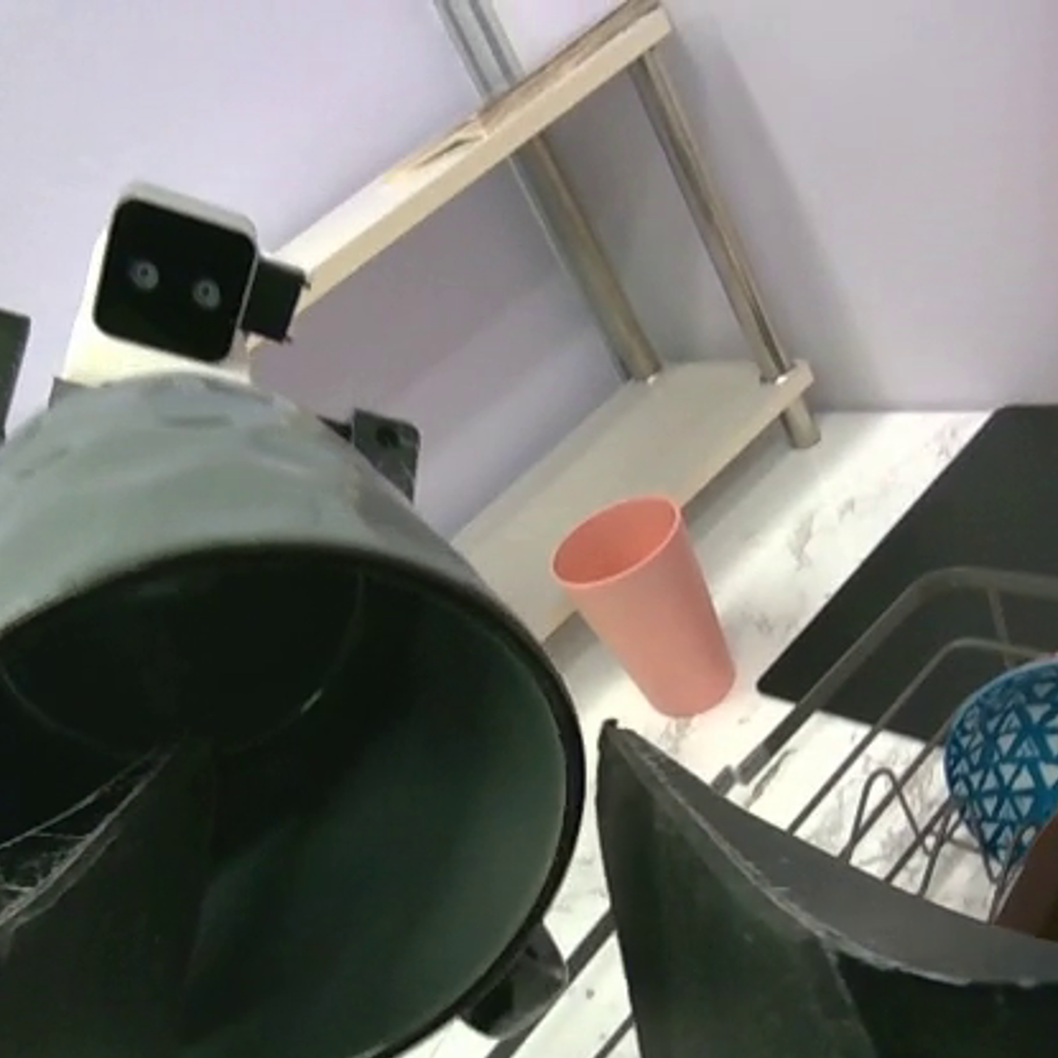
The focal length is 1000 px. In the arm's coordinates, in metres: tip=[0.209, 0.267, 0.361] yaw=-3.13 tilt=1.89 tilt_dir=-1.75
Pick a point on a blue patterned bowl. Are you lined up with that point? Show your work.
Blue patterned bowl: at (1043, 725)
Going straight down, the gripper lands at: (405, 753)
Gap right in the picture ≈ 0.145 m
Gap up in the picture ≈ 0.194 m
Picture right, in the arm's axes = (cos(yaw), sin(yaw)) = (cos(-3.13), sin(-3.13)) = (-1.000, -0.012)
Picture up, in the arm's axes = (-sin(yaw), cos(yaw)) = (0.012, -1.000)
Move = gap right · picture right + gap up · picture up = 0.145 · (-1.000, -0.012) + 0.194 · (0.012, -1.000) = (-0.143, -0.196) m
Goal = tip + move = (0.209, 0.267) + (-0.143, -0.196) = (0.066, 0.071) m
Distance to move = √((-0.143)² + (-0.196)²) = 0.243 m
Lined up (within 0.02 m)? 0.243 ≥ 0.02, so no
